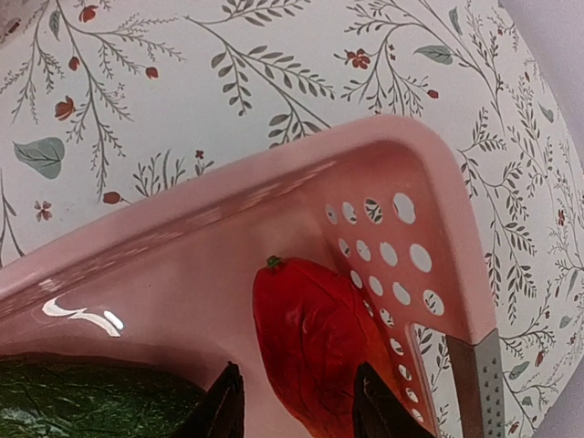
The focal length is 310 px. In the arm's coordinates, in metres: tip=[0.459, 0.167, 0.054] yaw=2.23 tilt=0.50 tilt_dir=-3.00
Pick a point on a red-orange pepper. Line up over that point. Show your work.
Red-orange pepper: pixel (318, 347)
Going straight down, the gripper lands at: (291, 365)
Error right in the image ≈ 0.009 m
Error up in the image ≈ 0.007 m
Image right, in the arm's axes = (cos(yaw), sin(yaw)) = (cos(2.23), sin(2.23)) = (-0.612, 0.790)
Image up, in the arm's axes = (-sin(yaw), cos(yaw)) = (-0.790, -0.612)
Move = error right × image right + error up × image up = 0.009 × (-0.612, 0.790) + 0.007 × (-0.790, -0.612) = (-0.011, 0.003) m
New position = tip + move = (0.459, 0.167) + (-0.011, 0.003) = (0.448, 0.170) m
Distance to move = √((-0.011)² + 0.003²) = 0.011 m
Lined up before the move (within 0.02 m)? 0.011 < 0.02, so yes
